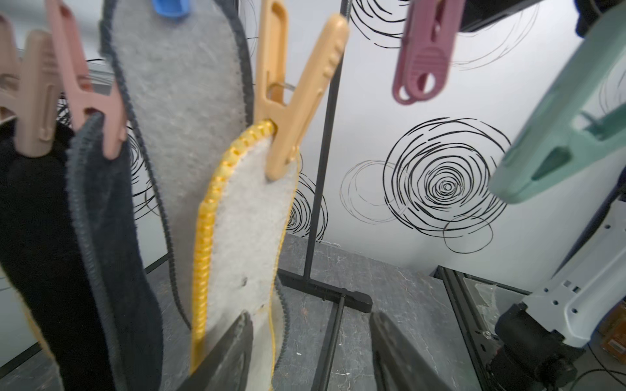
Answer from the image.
### What's the distance from my viewpoint to the surface at <223, 66>?
Options: 0.047 m | 0.411 m | 0.199 m | 0.096 m
0.096 m

### Checking: how far is the surface at <264, 22> from my camera right now?
Options: 0.164 m | 0.756 m | 0.352 m | 0.076 m
0.076 m

### From this vantage point, how far off is the surface at <231, 83>?
Options: 0.098 m | 0.159 m
0.098 m

